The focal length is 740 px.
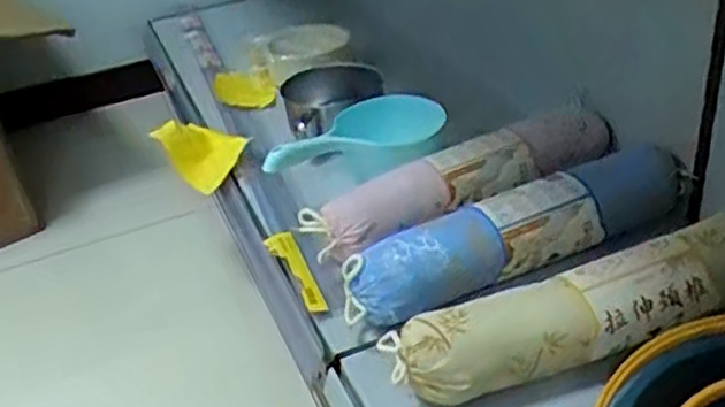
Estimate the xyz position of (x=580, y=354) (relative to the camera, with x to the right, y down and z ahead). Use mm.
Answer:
(179, 124, 608)

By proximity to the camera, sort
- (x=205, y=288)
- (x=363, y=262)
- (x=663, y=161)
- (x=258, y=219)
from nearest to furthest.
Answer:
(x=363, y=262) → (x=663, y=161) → (x=258, y=219) → (x=205, y=288)

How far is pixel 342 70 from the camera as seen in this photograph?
109.6cm

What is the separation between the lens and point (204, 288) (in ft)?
4.25

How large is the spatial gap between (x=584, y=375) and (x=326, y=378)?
0.23 m

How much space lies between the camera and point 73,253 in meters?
1.22

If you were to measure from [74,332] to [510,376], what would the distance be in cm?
94.5

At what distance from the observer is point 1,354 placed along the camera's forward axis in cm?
127.8

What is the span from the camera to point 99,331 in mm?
1322

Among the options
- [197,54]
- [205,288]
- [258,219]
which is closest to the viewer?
[258,219]

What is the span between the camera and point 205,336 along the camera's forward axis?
53.21 inches

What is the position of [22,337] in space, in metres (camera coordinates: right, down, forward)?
(-0.586, 0.231, 1.277)

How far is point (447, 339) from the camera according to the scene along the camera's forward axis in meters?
0.59

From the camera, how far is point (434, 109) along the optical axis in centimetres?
100.2

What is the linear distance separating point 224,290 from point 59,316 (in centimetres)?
28.8

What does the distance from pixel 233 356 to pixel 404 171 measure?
706 millimetres

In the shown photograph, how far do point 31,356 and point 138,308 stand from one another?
199mm

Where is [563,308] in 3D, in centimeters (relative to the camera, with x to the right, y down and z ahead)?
(16.6, 8.7, 61.2)

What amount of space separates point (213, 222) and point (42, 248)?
0.29 m

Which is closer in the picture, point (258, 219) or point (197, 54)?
point (258, 219)

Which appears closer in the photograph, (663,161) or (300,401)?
(663,161)

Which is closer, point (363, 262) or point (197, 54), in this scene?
point (363, 262)

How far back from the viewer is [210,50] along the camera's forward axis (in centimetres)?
139.2
